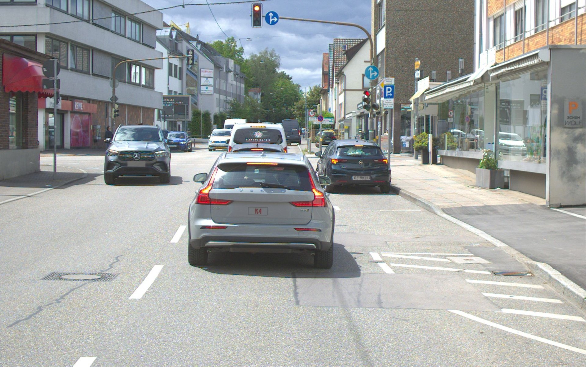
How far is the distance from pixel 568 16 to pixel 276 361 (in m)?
26.8

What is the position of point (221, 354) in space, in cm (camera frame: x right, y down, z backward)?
(-52, 129, -775)

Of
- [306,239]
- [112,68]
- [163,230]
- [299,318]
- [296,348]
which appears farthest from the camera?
[112,68]

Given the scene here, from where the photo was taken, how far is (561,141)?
22154 mm

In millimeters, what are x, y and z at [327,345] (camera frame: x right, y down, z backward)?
(294, 1302, -8313)

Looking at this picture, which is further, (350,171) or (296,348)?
(350,171)

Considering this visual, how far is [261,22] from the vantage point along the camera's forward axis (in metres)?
42.9

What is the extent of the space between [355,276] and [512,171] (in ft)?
52.1

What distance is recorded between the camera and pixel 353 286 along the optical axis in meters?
12.3

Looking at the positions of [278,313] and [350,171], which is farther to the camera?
[350,171]

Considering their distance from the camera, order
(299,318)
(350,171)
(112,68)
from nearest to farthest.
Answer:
(299,318), (350,171), (112,68)

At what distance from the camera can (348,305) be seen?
34.2 feet

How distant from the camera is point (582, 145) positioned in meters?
22.1

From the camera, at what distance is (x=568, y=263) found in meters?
14.1

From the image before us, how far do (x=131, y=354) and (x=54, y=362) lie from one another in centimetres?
60

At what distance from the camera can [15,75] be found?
104ft

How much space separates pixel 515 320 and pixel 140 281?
14.5ft

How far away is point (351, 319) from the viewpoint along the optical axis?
9565mm

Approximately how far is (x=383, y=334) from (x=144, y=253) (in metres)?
6.62

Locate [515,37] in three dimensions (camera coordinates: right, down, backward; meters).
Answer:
(8.43, -5.30, -39.17)

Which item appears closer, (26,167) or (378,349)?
(378,349)

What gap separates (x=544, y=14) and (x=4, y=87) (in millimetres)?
17778

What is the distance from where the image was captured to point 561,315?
10.2 metres
